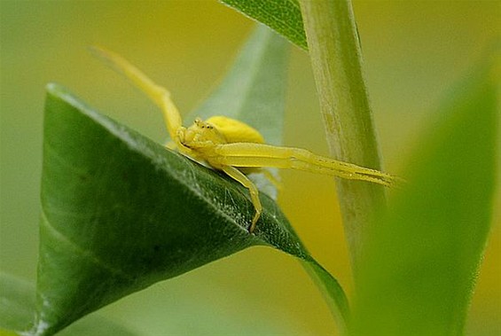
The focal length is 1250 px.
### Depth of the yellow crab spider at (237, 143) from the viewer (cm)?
approximately 8.7 centimeters

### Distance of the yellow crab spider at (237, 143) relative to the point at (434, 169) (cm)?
approximately 3.3 centimeters

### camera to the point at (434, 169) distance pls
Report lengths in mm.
approximately 56 millimeters

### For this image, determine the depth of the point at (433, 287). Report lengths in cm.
approximately 6.0 centimeters

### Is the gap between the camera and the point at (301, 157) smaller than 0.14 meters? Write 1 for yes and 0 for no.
1

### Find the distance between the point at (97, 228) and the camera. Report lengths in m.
approximately 0.062 meters

